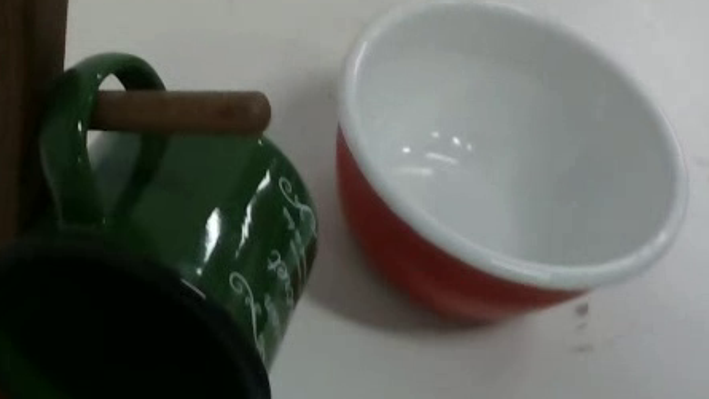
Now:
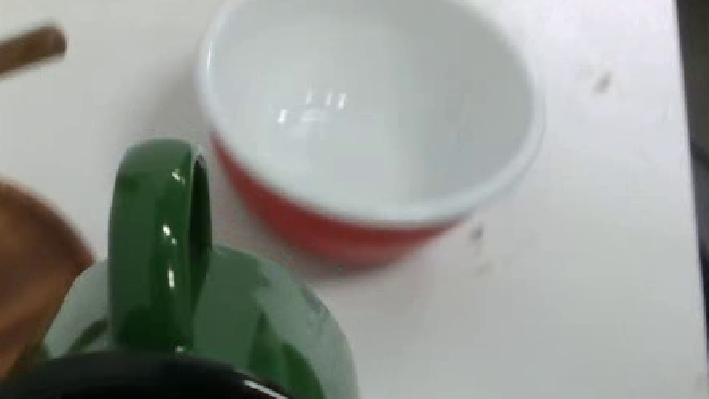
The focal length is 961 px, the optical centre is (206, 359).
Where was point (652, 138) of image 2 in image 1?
out of view
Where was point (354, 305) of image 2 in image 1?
[449, 359]
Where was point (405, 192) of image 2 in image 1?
[518, 252]
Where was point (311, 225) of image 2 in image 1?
[431, 268]
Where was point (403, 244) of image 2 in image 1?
[519, 307]
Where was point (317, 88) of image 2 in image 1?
[445, 128]
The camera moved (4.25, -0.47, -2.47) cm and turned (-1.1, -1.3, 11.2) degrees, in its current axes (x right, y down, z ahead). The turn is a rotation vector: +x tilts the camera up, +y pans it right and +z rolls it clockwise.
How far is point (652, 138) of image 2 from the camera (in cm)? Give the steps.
In image 1: out of view, so can't triangulate
Depth ≈ 50.3 cm
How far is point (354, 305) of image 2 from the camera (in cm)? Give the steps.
In image 1: (449, 359)
Lens distortion: small
With the camera's turn undone = (449, 359) rotated by (1.1, 1.3, -11.2) degrees = (466, 291)
Disparity in x = 466 - 354 = 112 px
Pixels from centre = 466 - 206 = 260 px
Depth = (focal length · move right - pixels from centre · move ahead) / disparity = (961 · 4.25 - 260 · (-2.47)) / 112 = (4084.25 - (-642.2)) / 112 = 4726.45 / 112 = 42.2 cm
